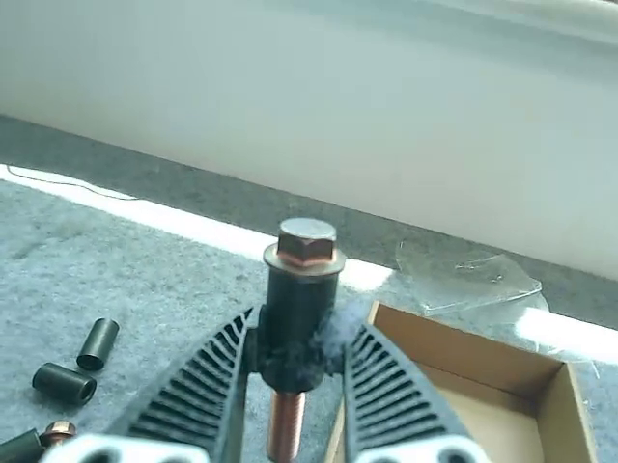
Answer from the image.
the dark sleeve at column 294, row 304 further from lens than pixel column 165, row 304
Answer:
No.
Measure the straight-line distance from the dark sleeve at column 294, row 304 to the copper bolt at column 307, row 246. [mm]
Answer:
~15 mm.
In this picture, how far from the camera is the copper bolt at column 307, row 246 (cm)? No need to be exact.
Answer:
~10 cm.
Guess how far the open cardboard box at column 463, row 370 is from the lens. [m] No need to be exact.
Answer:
~0.35 m.
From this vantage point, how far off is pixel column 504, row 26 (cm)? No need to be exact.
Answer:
~41 cm.
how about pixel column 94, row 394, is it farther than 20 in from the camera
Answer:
No.
